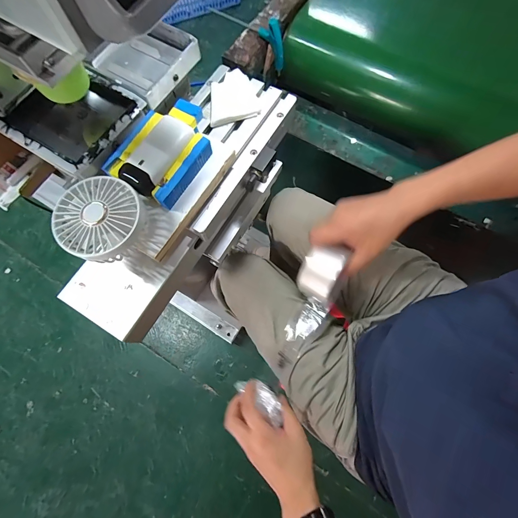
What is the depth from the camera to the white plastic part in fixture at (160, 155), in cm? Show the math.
Edge pixels: (182, 121), (131, 185)
True size across the line of sight ≈ 9.3 cm
Size in the image = √((182 - 131)² + (185 - 121)²) = 82 px
Focal length ≈ 280 px
Distance = focal length · true size / size in the image = 280 · 9.3 / 82 = 31.8 cm
